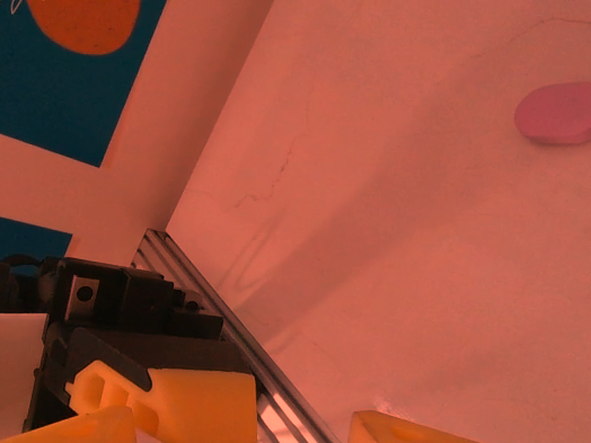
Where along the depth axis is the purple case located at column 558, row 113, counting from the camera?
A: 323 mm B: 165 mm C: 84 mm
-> A
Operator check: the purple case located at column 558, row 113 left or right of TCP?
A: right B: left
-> A
